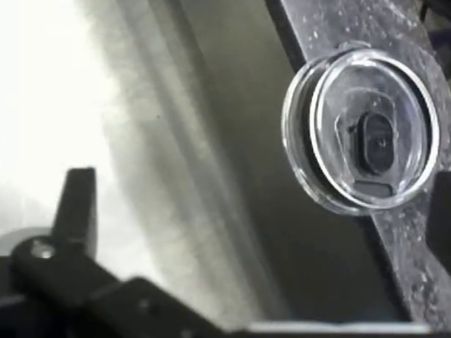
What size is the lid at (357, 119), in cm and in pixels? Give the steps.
Real span ≈ 8.1 cm
Endpoints: (336, 55), (387, 209)
Span in pixels = sqrt((387 - 336)^2 + (209 - 55)^2) = 162 px
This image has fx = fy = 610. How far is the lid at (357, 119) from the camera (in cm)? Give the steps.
Depth = focal length * real span / span in pixels = 610 * 8.1 / 162 = 30.5 cm
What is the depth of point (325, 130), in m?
0.300
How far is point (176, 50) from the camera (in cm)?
42.2
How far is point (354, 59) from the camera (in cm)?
31.6
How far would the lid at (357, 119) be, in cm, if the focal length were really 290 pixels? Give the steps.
Depth = focal length * real span / span in pixels = 290 * 8.1 / 162 = 14.5 cm
